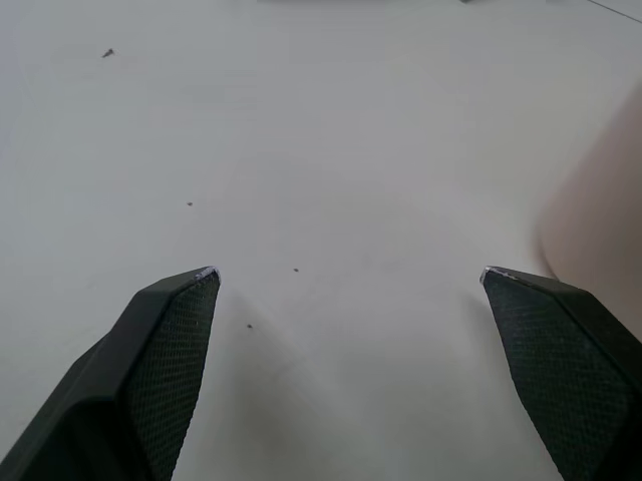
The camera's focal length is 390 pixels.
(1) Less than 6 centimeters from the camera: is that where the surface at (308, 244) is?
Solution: No
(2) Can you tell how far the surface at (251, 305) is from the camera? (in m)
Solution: 0.120 meters
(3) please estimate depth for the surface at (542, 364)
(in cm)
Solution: 7.6 centimeters
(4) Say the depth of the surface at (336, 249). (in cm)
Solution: 13.2 centimeters
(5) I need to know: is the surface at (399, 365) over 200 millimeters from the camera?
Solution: No
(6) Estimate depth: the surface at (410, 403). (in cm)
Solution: 10.4 centimeters
